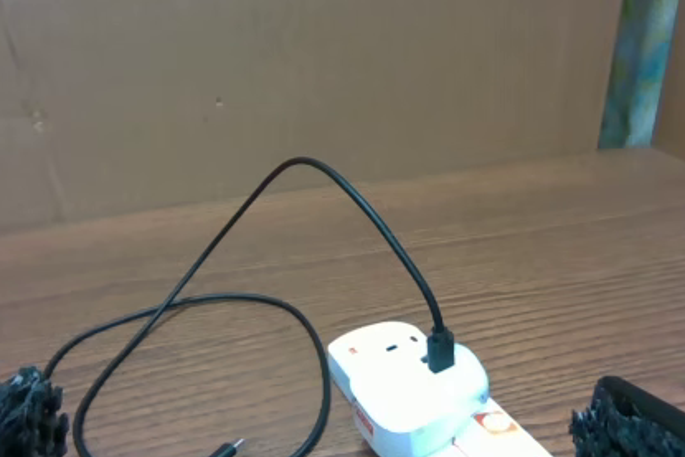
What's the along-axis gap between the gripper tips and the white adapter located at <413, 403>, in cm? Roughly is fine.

13 centimetres

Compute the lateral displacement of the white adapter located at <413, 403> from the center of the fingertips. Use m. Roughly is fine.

0.04 metres to the right

